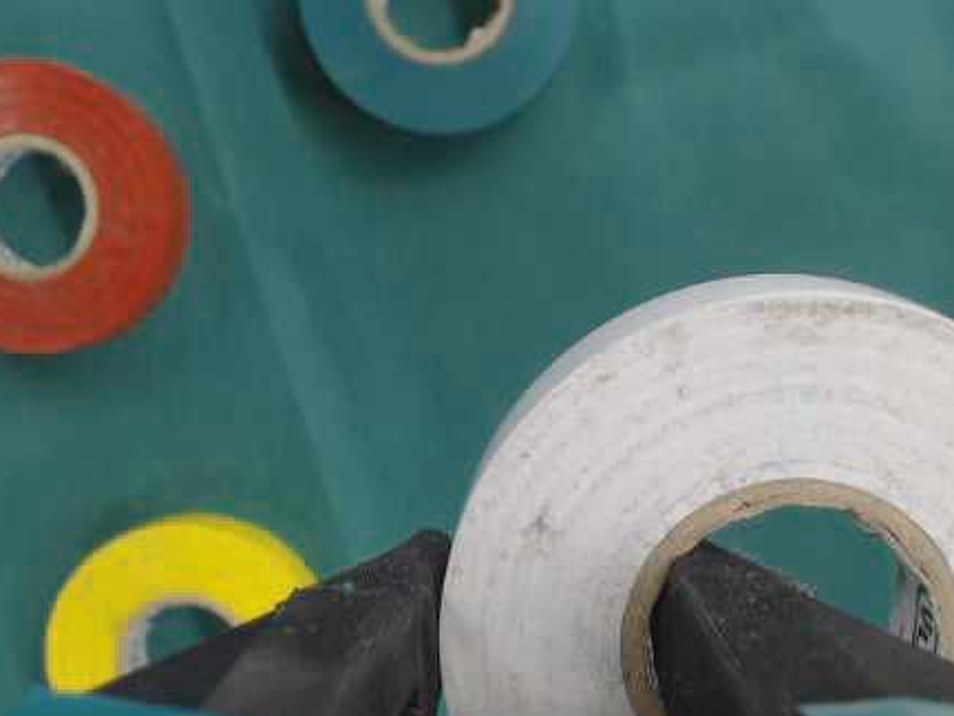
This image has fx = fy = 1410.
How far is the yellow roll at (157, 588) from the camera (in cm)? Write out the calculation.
Physical size: about 6.8 cm
Endpoints: (44, 639), (274, 536)
Size in pixels = sqrt((274 - 44)^2 + (639 - 536)^2) = 252 px
Depth = focal length * physical size / size in pixels = 1410 * 6.8 / 252 = 38.0 cm
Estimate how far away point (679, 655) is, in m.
0.133
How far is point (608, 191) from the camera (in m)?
0.385
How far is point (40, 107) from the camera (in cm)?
36.3
